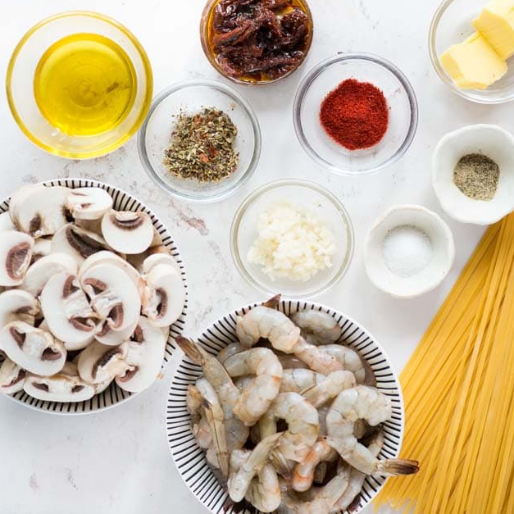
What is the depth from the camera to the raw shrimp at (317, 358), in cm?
56.2
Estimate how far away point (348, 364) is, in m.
0.573
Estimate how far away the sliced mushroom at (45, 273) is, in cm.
52.8
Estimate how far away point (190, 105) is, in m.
0.619
